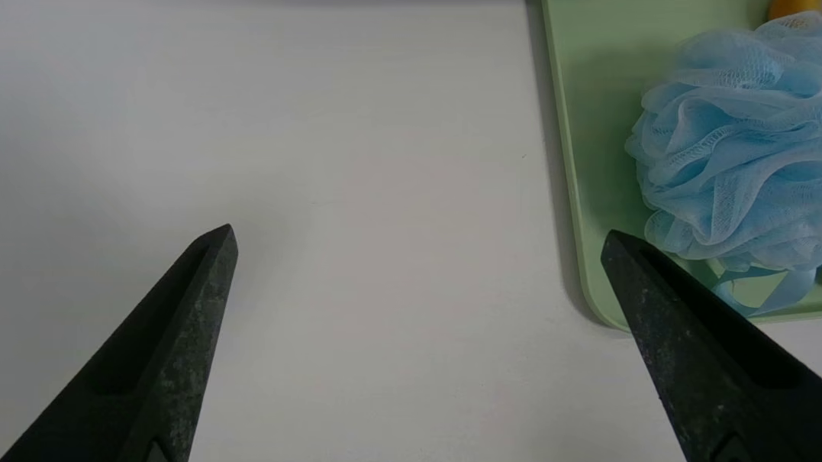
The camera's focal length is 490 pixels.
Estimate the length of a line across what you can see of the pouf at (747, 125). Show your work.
Real span ≈ 13.4 cm
Opposite edges: (747, 30), (747, 276)
Span in the image = 276 − 30 = 246 px
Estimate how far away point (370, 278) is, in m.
0.29
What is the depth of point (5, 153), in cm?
27.4
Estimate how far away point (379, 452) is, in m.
0.28
